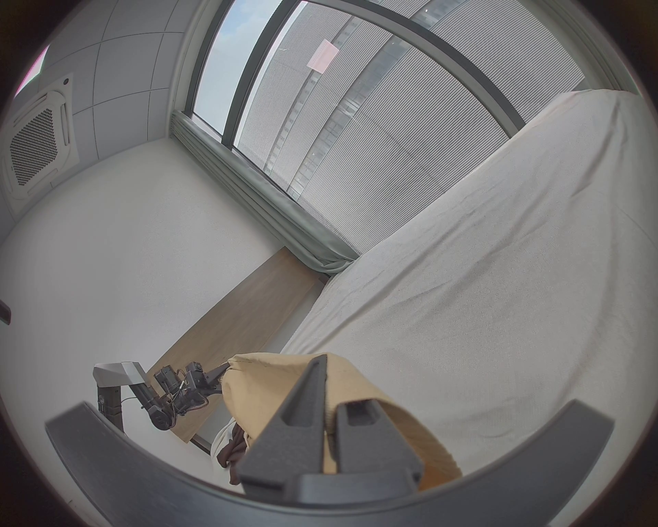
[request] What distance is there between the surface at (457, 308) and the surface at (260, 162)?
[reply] Around 161.4cm, point to point.
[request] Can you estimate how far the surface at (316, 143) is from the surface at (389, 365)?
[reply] It's about 128.2cm.
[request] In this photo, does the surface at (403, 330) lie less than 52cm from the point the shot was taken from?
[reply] Yes.
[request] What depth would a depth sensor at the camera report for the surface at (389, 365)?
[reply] Roughly 30.5cm from the viewpoint.
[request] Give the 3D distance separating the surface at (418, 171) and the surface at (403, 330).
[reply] Best guess: 95.1cm.
